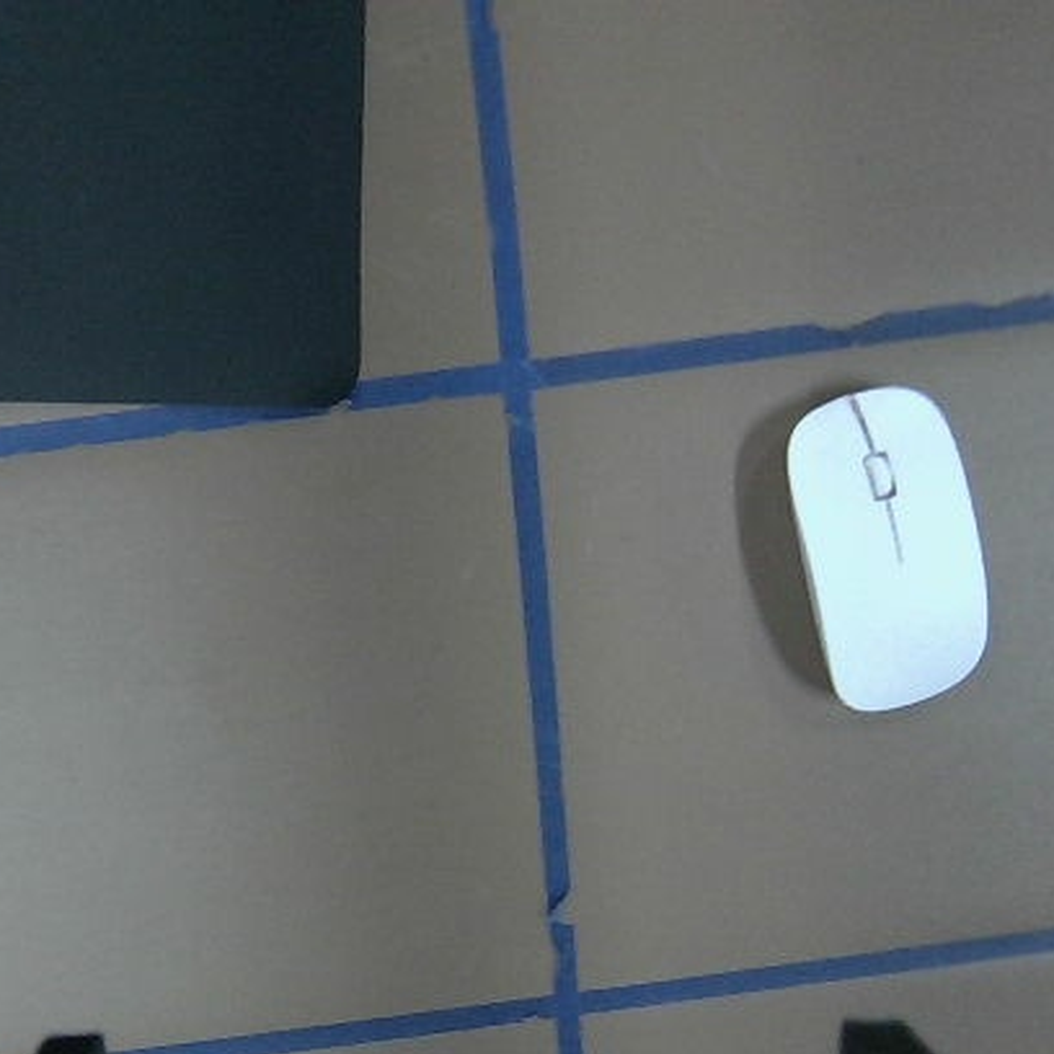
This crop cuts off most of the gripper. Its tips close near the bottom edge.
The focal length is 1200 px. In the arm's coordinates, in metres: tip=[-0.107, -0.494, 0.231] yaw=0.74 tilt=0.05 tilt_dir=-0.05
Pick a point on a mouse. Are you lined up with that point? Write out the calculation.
Mouse: at (889, 543)
Going straight down, the gripper lands at: (389, 685)
Error right in the image: about 0.167 m
Error up in the image: about 0.044 m
Image right, in the arm's axes = (cos(yaw), sin(yaw)) = (cos(0.74), sin(0.74)) = (0.738, 0.674)
Image up, in the arm's axes = (-sin(yaw), cos(yaw)) = (-0.674, 0.738)
Move = error right * image right + error up * image up = 0.167 * (0.738, 0.674) + 0.044 * (-0.674, 0.738) = (0.094, 0.145) m
Goal = tip + move = (-0.107, -0.494) + (0.094, 0.145) = (-0.013, -0.349) m
Length of the move = sqrt(0.094^2 + 0.145^2) = 0.173 m
Lined up (within 0.02 m)? 0.173 >= 0.02, so no
